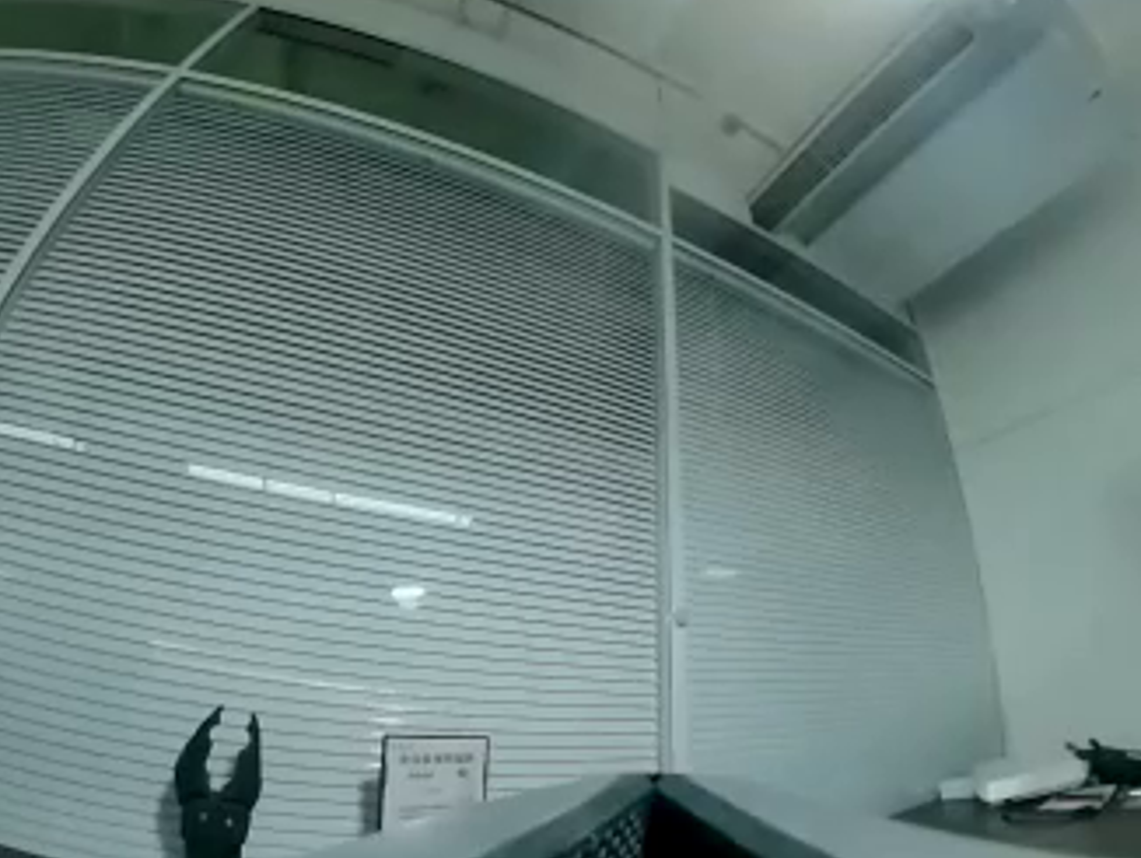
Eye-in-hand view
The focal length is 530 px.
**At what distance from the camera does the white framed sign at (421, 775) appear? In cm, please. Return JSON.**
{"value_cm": 58.5}

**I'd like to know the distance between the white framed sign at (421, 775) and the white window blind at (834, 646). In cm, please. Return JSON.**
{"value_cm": 92.4}

